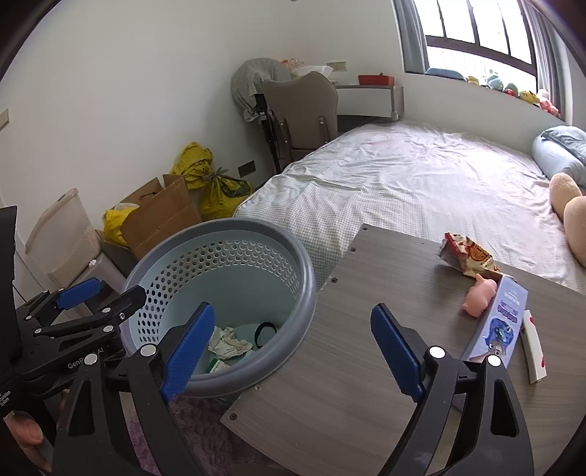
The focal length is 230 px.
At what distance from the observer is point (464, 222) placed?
1.371 feet

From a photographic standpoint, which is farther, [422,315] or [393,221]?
[393,221]

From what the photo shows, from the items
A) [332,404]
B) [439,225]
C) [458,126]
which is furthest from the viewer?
[458,126]

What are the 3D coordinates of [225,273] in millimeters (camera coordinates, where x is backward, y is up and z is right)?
(-392, -51, -123)

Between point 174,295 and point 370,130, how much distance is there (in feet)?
4.00

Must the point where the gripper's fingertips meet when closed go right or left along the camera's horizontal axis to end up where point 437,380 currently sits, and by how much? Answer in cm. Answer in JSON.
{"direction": "right", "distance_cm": 4.6}

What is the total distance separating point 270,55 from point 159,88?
3.295ft

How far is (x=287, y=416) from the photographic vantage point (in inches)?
5.80

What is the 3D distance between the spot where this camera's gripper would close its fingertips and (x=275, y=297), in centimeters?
27.2

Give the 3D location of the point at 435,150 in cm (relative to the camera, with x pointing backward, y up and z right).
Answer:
(-79.7, 42.6, 63.8)

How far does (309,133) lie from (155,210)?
928 mm

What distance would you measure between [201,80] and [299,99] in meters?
0.66

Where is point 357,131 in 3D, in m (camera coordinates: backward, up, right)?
(-1.058, 0.604, 0.341)

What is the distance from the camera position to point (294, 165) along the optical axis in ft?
2.67

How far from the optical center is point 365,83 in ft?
3.80

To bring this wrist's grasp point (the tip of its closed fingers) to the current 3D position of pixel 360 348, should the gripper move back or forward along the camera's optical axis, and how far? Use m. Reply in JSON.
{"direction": "forward", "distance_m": 0.057}

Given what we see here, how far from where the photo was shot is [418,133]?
101.8 cm

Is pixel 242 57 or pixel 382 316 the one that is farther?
pixel 242 57

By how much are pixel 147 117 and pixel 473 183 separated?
1.53 metres

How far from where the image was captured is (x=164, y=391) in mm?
53

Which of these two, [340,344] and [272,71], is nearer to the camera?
[340,344]

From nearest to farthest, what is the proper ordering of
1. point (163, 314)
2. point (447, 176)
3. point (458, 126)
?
point (163, 314) < point (447, 176) < point (458, 126)

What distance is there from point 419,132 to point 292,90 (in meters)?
0.76

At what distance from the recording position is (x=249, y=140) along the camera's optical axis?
1.54 meters

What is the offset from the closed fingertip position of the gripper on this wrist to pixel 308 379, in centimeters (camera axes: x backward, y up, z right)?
(-4.3, -8.1, 1.2)

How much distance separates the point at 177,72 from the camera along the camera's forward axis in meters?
0.91

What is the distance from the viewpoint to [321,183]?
0.64 metres
